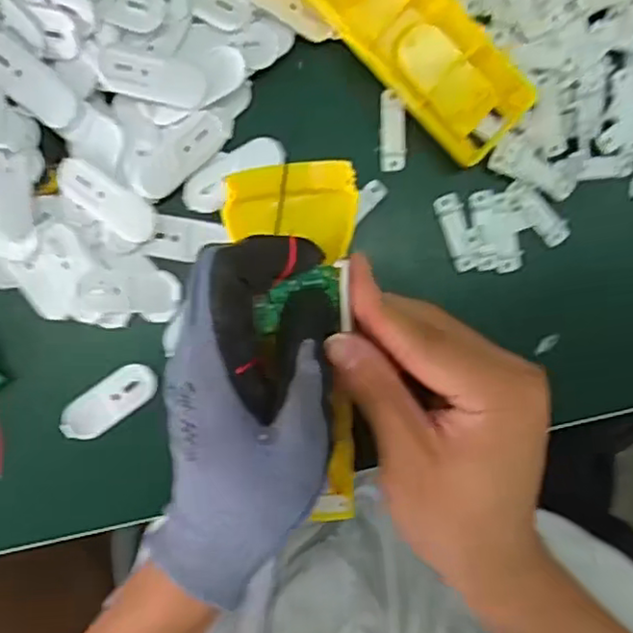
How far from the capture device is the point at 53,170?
0.950 feet

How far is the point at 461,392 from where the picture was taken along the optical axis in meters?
0.255

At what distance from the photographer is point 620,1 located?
0.323m

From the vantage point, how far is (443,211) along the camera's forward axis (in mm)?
328

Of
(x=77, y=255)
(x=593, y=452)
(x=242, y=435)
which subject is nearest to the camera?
(x=242, y=435)

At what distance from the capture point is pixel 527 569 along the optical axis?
272 mm

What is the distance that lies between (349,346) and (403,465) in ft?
0.177

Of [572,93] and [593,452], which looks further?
[593,452]

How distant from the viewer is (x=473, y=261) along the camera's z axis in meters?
0.328

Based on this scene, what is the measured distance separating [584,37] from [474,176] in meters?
0.073

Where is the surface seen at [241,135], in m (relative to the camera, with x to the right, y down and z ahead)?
(-0.036, -0.083, 0.312)

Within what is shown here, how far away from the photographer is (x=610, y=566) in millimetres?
429

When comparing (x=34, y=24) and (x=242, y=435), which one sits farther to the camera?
(x=34, y=24)

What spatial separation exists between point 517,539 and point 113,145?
243 millimetres

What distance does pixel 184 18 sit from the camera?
29.0cm

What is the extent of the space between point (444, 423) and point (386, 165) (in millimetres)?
131

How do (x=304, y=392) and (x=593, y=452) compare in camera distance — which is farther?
(x=593, y=452)

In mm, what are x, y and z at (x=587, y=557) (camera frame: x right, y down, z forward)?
(173, 157, 424)

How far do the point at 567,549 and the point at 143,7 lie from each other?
39.0cm

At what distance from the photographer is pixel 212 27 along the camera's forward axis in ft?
0.974

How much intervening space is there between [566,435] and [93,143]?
37.0cm

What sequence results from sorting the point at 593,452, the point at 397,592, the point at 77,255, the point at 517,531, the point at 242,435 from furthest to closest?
the point at 593,452
the point at 397,592
the point at 77,255
the point at 517,531
the point at 242,435

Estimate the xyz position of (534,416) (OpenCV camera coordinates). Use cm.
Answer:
(8.1, 3.9, 25.3)
